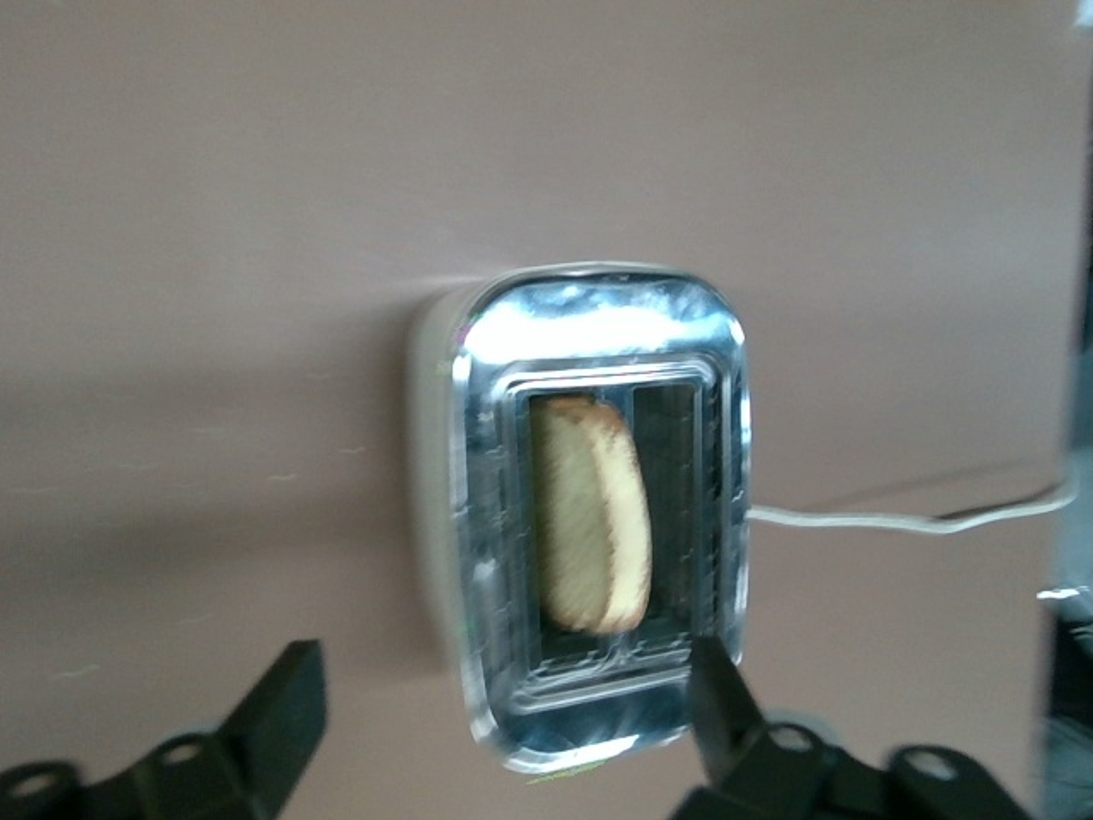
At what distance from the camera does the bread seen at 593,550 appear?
Roughly 28.5 centimetres from the viewpoint.
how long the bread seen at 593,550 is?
My estimate is 10.5 centimetres.
